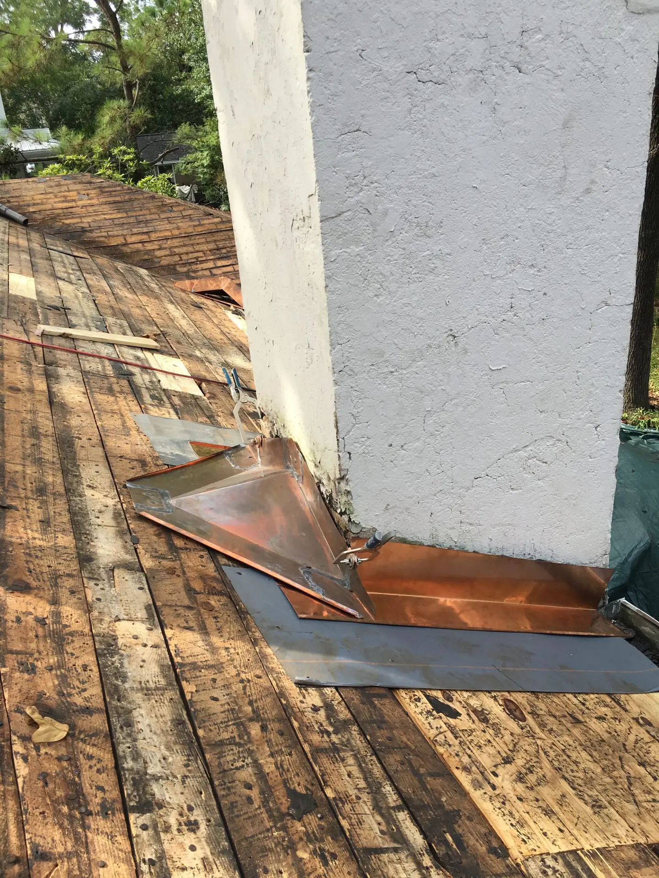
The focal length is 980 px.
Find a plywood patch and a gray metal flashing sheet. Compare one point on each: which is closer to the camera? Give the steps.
Plywood patch: at (172, 378), depth ~ 359.0 cm
Gray metal flashing sheet: at (182, 436), depth ~ 300.3 cm
Compare the depths: 300.3 < 359.0
Answer: gray metal flashing sheet
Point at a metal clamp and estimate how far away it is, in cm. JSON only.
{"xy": [239, 400], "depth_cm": 287.1}
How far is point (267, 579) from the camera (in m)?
2.371
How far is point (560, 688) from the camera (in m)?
2.244
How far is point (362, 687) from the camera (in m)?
2.151
